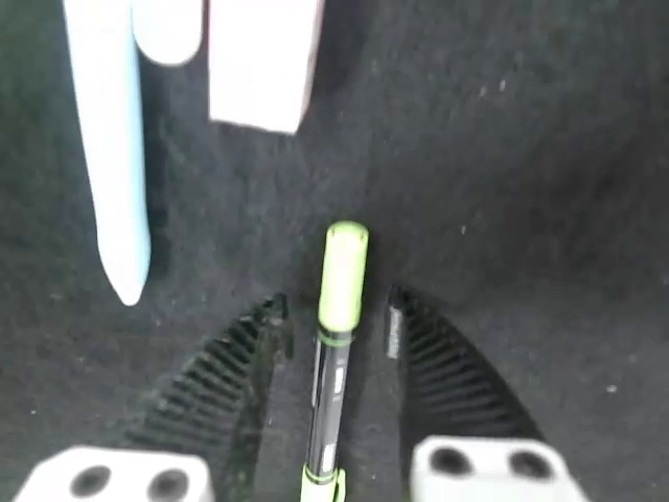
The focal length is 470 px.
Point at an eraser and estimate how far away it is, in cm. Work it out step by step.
Pixel: (165, 25)
Endpoints: (134, 32), (202, 32)
Size in pixels = 202 - 134 = 68 px
Actual size ≈ 1.4 cm
Depth = focal length × actual size / size in pixels = 470 × 1.4 / 68 = 9.7 cm
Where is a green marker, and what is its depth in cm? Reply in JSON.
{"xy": [324, 481], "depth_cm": 15.3}
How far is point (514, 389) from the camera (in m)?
0.14
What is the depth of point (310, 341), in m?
0.14
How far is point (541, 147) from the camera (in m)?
0.10
